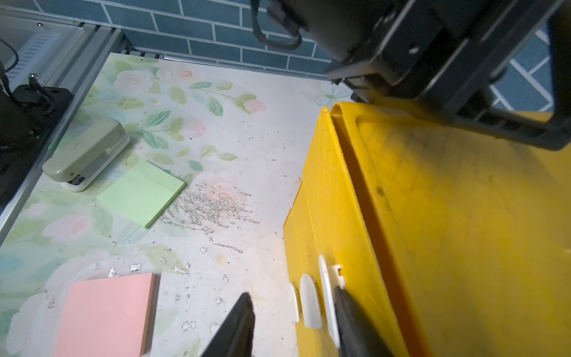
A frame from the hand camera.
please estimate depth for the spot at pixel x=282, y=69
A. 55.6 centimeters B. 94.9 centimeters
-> A
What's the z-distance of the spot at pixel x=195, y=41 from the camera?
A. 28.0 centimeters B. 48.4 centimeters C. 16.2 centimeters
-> B
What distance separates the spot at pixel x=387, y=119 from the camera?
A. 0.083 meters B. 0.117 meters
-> B
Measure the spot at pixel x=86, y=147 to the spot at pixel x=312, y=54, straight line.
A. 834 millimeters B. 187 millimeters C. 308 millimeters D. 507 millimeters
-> D
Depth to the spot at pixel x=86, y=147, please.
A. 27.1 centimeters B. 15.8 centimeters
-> A
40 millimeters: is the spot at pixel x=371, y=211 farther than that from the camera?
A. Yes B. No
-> A
